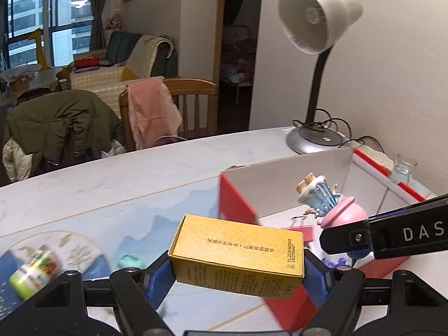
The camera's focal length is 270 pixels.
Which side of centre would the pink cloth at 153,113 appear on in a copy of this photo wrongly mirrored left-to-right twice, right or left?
Left
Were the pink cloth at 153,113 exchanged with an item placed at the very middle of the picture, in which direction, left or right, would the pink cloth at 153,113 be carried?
Right
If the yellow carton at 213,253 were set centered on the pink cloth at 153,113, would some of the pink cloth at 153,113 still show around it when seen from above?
Yes
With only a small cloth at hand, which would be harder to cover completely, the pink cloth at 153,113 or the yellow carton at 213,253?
The pink cloth
